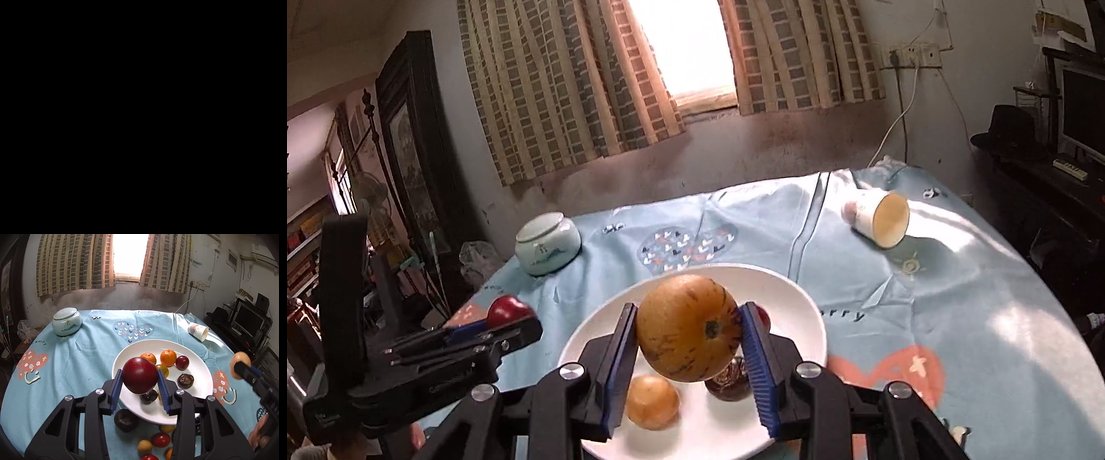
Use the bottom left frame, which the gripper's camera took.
**Question:** Of the two, the blue tablecloth at pixel x=83, y=366 and the large dark fruit at pixel x=125, y=420, which is closest to the camera?
**Answer:** the large dark fruit

**Question:** Before the grasp: does the dark red plum at pixel x=139, y=375 fit within a 70 millimetres grip aperture?
**Answer:** yes

**Question:** between the white plate at pixel x=205, y=373 and the paper cup at pixel x=199, y=331 which is further from camera
**Answer:** the paper cup

